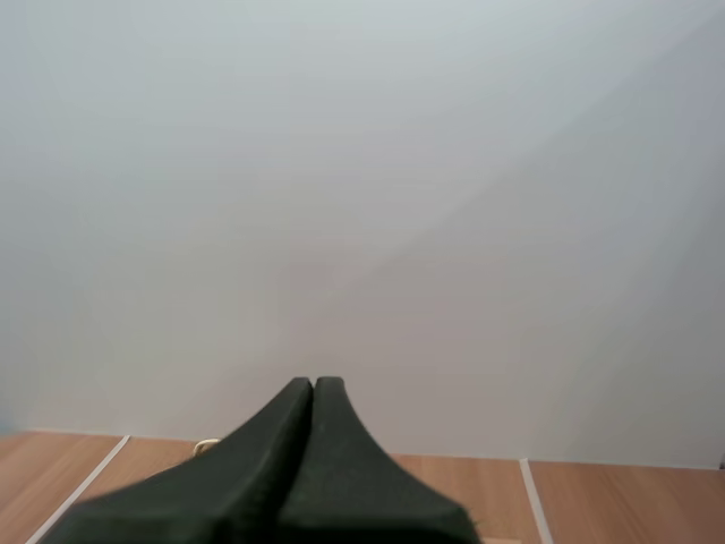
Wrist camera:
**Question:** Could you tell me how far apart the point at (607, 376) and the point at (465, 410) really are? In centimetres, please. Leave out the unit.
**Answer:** 18.9

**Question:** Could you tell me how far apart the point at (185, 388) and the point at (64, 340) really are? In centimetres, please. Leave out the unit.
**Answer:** 19.7

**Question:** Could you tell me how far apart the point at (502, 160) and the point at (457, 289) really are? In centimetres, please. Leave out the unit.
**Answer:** 16.2

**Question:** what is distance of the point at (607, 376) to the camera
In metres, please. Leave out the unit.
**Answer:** 0.562

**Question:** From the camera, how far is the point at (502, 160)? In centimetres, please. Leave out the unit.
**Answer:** 49.1

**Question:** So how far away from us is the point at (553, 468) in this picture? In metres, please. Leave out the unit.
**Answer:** 0.599

